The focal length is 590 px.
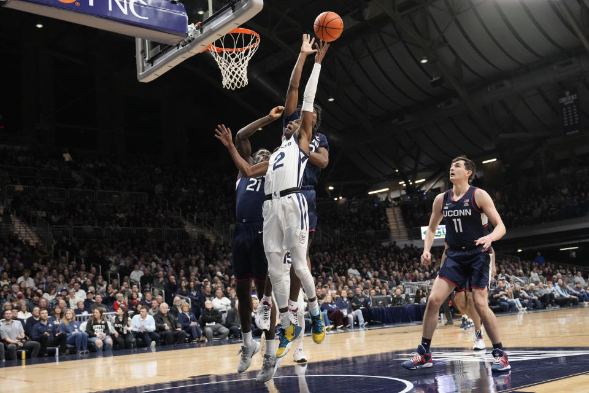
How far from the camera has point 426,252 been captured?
20.2ft

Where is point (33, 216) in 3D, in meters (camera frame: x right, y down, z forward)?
(-10.44, 0.80, 23.70)

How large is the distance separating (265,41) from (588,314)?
19.2 metres

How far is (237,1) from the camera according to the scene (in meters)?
7.80

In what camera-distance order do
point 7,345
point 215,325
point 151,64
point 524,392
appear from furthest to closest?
point 215,325
point 7,345
point 151,64
point 524,392

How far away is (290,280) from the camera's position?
616cm

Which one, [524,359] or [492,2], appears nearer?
[524,359]

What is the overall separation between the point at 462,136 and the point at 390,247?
852 centimetres

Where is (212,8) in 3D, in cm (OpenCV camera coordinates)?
(-113, -259, 820)

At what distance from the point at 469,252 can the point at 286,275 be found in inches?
75.4

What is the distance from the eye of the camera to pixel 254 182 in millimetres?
6465

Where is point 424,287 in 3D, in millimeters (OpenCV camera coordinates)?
(5000, 3487, 22844)

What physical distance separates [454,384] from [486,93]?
88.6ft

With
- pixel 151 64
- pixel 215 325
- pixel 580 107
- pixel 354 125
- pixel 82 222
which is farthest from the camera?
pixel 354 125

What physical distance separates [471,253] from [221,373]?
10.4 feet

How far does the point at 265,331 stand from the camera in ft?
20.1

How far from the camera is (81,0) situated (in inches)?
280

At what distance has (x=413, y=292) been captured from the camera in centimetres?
2414

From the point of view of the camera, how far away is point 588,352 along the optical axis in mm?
6578

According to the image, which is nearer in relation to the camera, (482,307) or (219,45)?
(482,307)

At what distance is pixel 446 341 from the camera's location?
32.2 feet

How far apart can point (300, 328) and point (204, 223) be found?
921 inches

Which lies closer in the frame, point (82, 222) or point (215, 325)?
point (215, 325)
